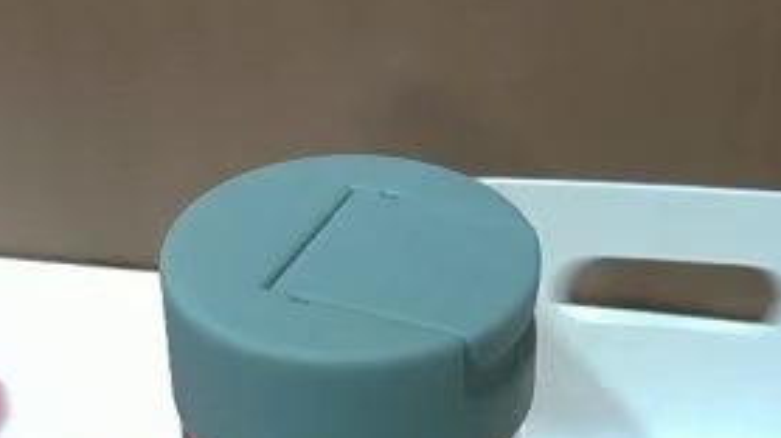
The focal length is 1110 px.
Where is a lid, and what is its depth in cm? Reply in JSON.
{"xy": [346, 290], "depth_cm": 12.2}
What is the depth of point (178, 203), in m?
0.53
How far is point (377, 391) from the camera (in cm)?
11.3
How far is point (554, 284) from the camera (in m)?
0.40
